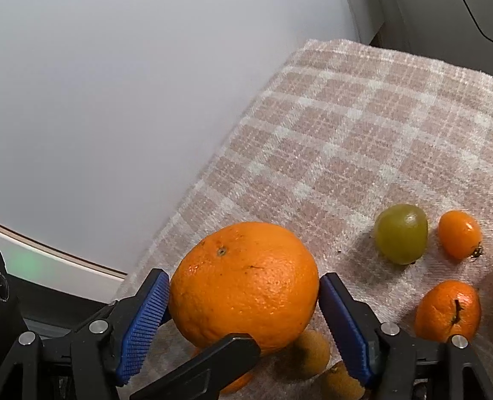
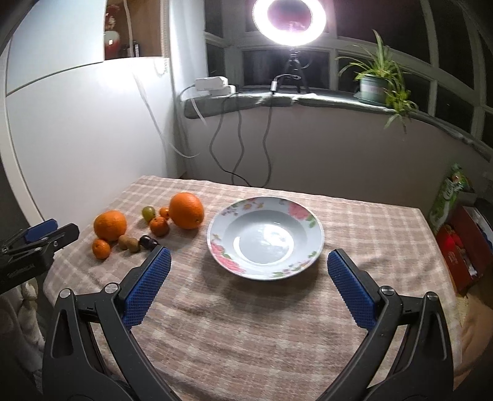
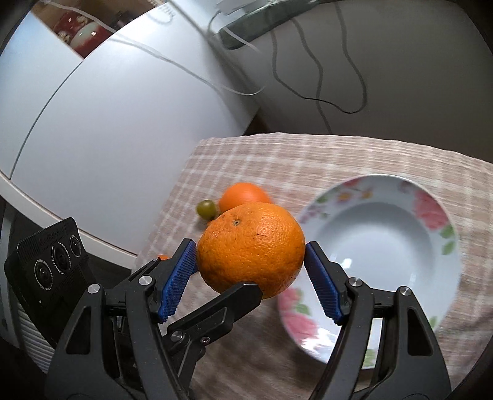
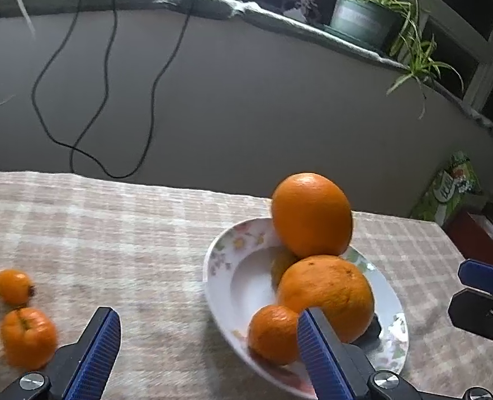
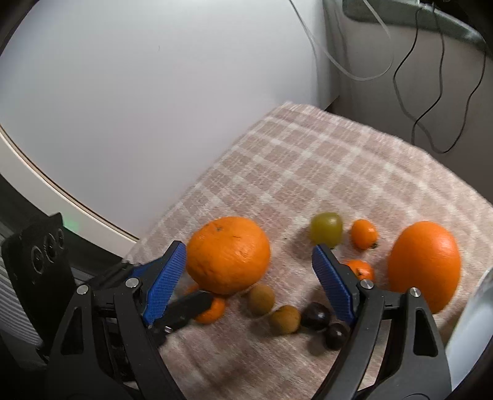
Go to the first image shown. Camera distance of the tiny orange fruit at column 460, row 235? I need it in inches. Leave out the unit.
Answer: 4.1
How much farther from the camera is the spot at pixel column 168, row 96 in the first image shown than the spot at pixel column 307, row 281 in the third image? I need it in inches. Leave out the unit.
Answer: 2.5
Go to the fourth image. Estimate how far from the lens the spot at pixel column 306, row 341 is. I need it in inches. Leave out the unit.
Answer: 4.2
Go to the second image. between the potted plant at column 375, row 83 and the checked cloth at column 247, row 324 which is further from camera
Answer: potted plant
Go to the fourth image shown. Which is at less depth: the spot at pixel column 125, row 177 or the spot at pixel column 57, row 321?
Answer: spot at pixel column 57, row 321
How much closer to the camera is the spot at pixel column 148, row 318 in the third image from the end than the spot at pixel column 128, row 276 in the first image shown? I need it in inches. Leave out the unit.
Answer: 8.1
